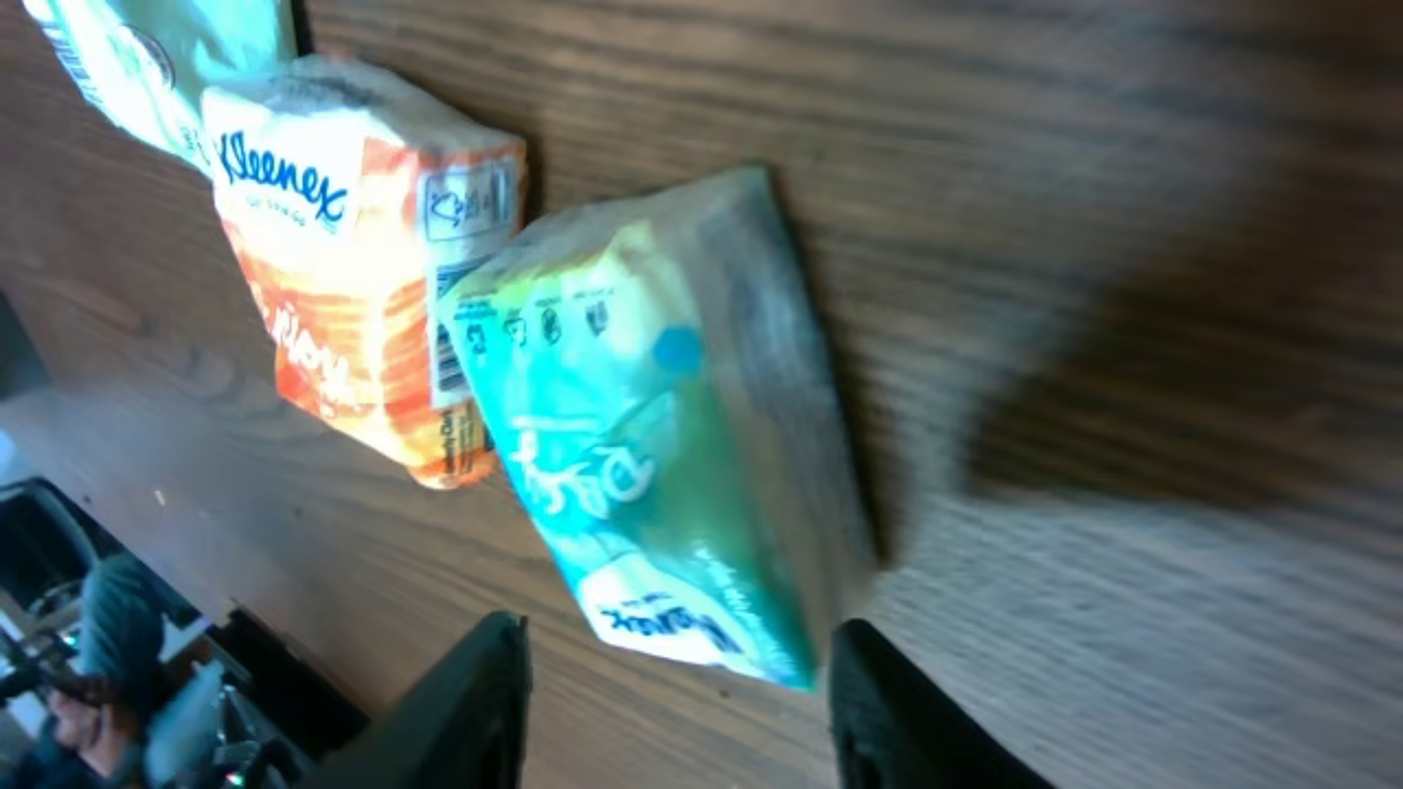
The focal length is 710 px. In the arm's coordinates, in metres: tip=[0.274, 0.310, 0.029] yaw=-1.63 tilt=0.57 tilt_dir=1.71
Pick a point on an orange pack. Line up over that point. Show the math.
Orange pack: at (367, 185)
Spot straight below the gripper: (716, 623)
Error right in the picture ≈ -0.064 m
Error up in the picture ≈ 0.050 m
Picture right, in the arm's axes = (cos(yaw), sin(yaw)) = (cos(-1.63), sin(-1.63)) = (-0.059, -0.998)
Picture up, in the arm's axes = (-sin(yaw), cos(yaw)) = (0.998, -0.059)
Move = error right × picture right + error up × picture up = -0.064 × (-0.059, -0.998) + 0.050 × (0.998, -0.059) = (0.054, 0.061) m
Target = tip + move = (0.274, 0.310) + (0.054, 0.061) = (0.328, 0.371) m
Length of the move = √(0.054² + 0.061²) = 0.081 m
Already lined up (within 0.02 m)? 0.081 ≥ 0.02, so no
